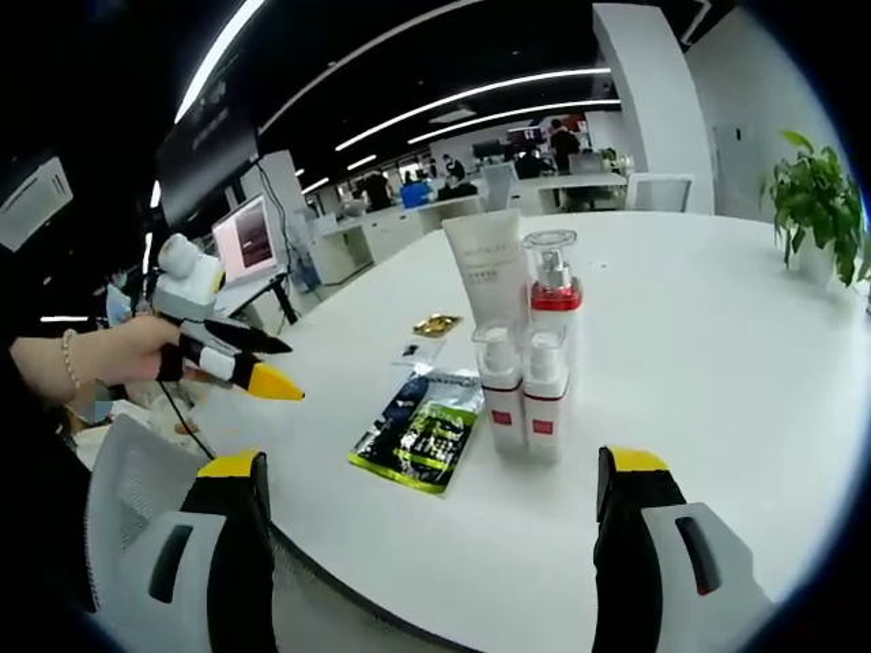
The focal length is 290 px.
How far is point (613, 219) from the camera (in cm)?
76.1
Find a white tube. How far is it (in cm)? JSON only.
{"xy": [485, 241], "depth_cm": 20.3}
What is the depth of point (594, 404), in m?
0.244
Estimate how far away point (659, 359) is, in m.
0.253
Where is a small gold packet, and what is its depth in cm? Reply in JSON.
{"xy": [437, 325], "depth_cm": 47.4}
